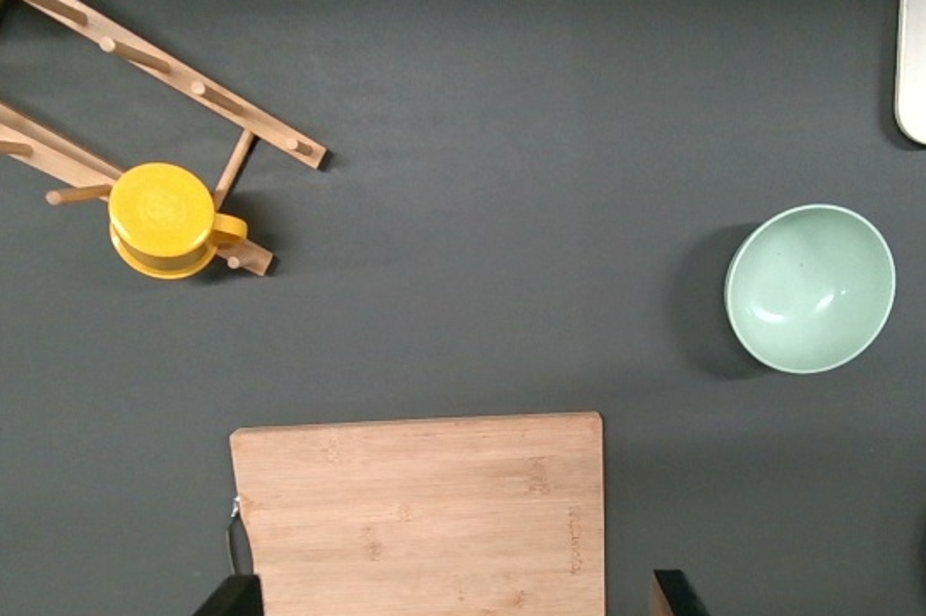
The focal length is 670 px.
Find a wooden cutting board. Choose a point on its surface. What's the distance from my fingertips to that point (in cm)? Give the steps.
Where the fingertips would meet: pixel (459, 615), depth ≈ 16.4 cm
Wooden cutting board: pixel (415, 541), depth ≈ 60.9 cm
Forward = object depth − fingertip depth = 60.9 − 16.4 = 44.5 cm
Right of the fingertips ≈ -6.9 cm
Down from the fingertips ≈ 10.0 cm
Total distance = √(forward² + right² + down²) = √(44.5² + (-6.9)² + 10.0²) = 46.1 cm
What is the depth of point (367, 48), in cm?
53.4
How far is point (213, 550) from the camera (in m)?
0.624
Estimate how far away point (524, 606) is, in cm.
62.5
